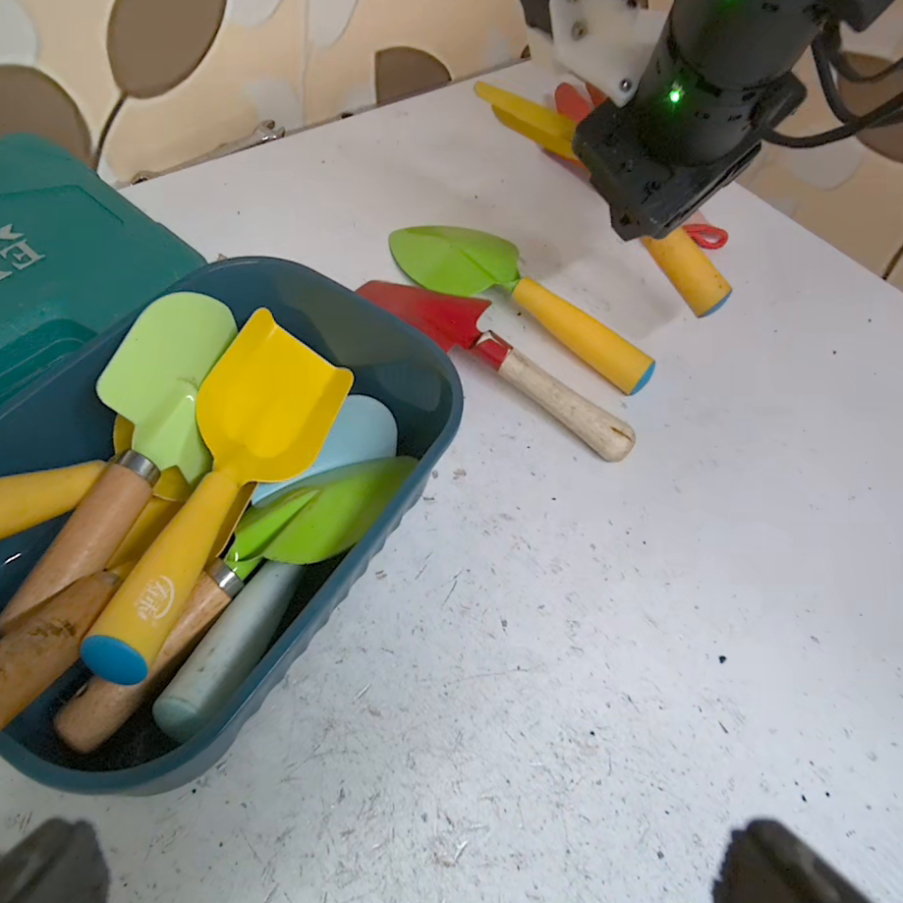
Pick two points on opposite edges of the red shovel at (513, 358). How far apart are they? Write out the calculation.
Physical size: about 17.3 cm
Endpoints: (406, 286), (634, 440)
Apparent size = sqrt((634 - 406)^2 + (440 - 286)^2) = 275 px
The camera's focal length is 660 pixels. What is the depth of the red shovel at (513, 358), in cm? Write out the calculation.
Depth = focal length * physical size / apparent size = 660 * 17.3 / 275 = 41.5 cm
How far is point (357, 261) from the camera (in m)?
0.476
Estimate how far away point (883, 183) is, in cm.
57.6
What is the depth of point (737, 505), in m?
0.391
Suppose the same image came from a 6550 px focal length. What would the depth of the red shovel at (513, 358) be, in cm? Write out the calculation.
Depth = focal length * physical size / apparent size = 6550 * 17.3 / 275 = 412.1 cm
